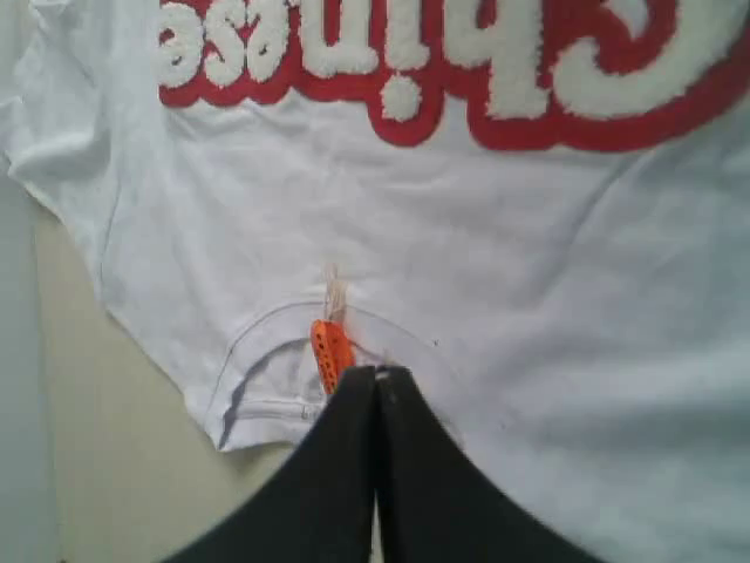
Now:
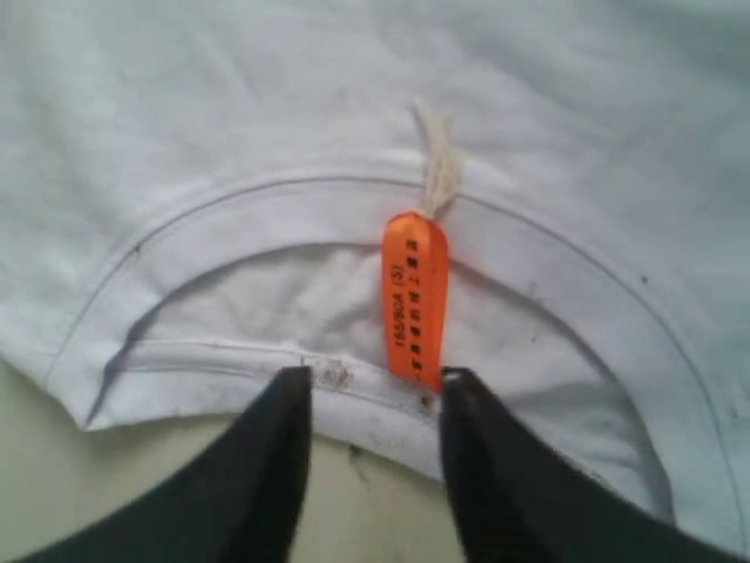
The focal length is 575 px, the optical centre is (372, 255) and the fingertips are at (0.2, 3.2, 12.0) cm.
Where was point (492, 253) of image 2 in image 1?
[366, 336]
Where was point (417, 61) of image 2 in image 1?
[318, 240]
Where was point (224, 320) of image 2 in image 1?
[270, 387]
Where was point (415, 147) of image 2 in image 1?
[323, 282]
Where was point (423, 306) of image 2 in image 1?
[333, 370]
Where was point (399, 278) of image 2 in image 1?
[319, 356]
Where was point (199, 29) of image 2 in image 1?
[240, 237]
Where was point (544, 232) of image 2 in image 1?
[385, 321]
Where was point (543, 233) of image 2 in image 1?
[385, 321]
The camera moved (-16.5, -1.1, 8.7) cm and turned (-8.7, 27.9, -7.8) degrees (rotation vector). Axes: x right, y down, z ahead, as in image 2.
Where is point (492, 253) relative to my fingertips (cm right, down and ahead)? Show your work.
In image 1: (366, 336)
Lens distortion: small
With the camera's turn undone = (366, 336) rotated by (8.7, -27.9, 7.8) degrees = (55, 229)
Parallax in x = 55 − 492 = -437 px
Pixels from centre = 55 − 372 = -317 px
Depth = (focal length × move right − pixels from centre × move ahead) ÷ parallax = (575 × (-16.5) − (-317) × 8.7) ÷ (-437) = (-9487.5 − (-2757.9)) ÷ (-437) = -6729.6 ÷ (-437) = 15.4 cm
Right of the camera = (x − centre x) × depth ÷ focal length = (492 − 372) × 15.4 ÷ 575 = 3.2 cm
Down from the camera = (y − centre y) × depth ÷ focal length = (253 − 255) × 15.4 ÷ 575 = -0.1 cm
Offset = (right, down, depth) − fingertips = (3.2, -0.1, 15.4) − (0.2, 3.2, 12.0) = (3.0, -3.3, 3.4) cm
Between the fingers? no
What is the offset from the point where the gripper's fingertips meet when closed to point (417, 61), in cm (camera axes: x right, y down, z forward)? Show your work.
In image 1: (318, 240)
Lens distortion: small
With the camera's turn undone = (318, 240) rotated by (8.7, -27.9, 7.8) degrees = (1, 108)
Parallax in x = 1 − 417 = -416 px
Pixels from centre = 1 − 372 = -371 px
Depth = (focal length × move right − pixels from centre × move ahead) ÷ parallax = (575 × (-16.5) − (-371) × 8.7) ÷ (-416) = (-9487.5 − (-3227.7)) ÷ (-416) = -6259.8 ÷ (-416) = 15.0 cm
Right of the camera = (x − centre x) × depth ÷ focal length = (417 − 372) × 15.0 ÷ 575 = 1.2 cm
Down from the camera = (y − centre y) × depth ÷ focal length = (61 − 255) × 15.0 ÷ 575 = -5.1 cm
Offset = (right, down, depth) − fingertips = (1.2, -5.1, 15.0) − (0.2, 3.2, 12.0) = (1.0, -8.3, 3.0) cm
Between the fingers? no
